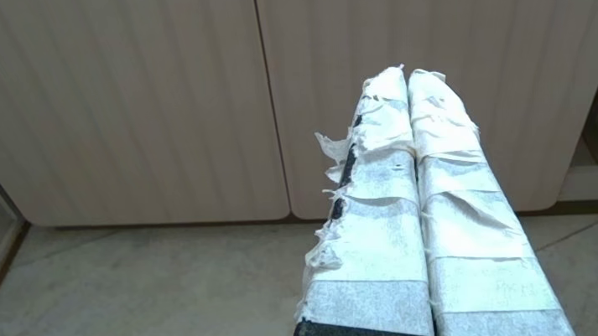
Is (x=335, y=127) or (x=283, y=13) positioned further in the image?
(x=335, y=127)

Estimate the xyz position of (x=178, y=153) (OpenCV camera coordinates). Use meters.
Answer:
(-0.165, -0.021, 0.782)

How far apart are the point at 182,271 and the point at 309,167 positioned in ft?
0.91

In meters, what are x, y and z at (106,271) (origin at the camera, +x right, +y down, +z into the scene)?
(-0.302, 0.161, 0.916)

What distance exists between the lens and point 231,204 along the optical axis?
0.86m

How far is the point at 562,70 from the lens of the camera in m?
0.64

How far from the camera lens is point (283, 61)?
0.65 meters

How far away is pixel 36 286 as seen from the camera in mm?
909

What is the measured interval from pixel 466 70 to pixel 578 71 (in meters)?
0.14

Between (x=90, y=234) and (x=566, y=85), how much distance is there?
2.571 ft

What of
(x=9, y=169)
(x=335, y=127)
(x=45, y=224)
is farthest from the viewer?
(x=45, y=224)

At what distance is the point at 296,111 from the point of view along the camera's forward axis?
0.71 metres

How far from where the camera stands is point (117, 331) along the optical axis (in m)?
0.84

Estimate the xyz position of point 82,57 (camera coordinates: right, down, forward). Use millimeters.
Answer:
(-252, -132, 662)

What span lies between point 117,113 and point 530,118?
0.55 m

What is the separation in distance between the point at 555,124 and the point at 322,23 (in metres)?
0.35

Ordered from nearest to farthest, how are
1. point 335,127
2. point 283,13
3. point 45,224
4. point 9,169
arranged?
point 283,13
point 335,127
point 9,169
point 45,224

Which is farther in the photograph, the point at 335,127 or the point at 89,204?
the point at 89,204

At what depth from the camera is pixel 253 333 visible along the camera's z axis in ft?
2.69

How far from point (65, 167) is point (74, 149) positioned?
1.72 inches

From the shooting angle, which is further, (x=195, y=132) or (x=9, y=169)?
(x=9, y=169)

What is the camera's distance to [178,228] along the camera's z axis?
955 millimetres

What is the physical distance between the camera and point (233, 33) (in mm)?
623
